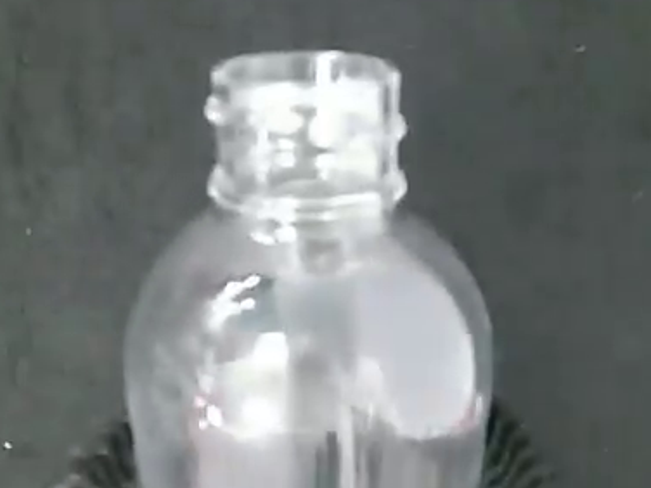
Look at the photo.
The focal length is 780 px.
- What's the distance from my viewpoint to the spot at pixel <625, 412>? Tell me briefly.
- Approximately 21.2 centimeters.
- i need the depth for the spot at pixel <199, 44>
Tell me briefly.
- Somewhere near 18.6 centimeters.
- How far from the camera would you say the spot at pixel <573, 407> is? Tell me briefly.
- The camera is 21.0 centimeters from the spot at pixel <573, 407>.
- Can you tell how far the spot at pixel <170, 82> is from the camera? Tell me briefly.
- I'd estimate 18.6 centimeters.
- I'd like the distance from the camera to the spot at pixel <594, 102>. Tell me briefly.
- The spot at pixel <594, 102> sits about 20.0 centimeters away.
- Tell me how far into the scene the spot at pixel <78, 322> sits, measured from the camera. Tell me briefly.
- 19.0 centimeters or so.
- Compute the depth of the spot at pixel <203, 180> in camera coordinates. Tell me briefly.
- Around 18.9 centimeters.
